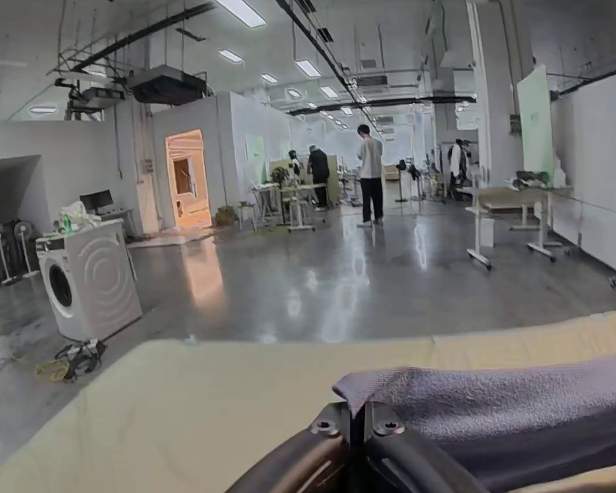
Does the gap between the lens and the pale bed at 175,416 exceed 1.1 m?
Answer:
No
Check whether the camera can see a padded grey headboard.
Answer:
No
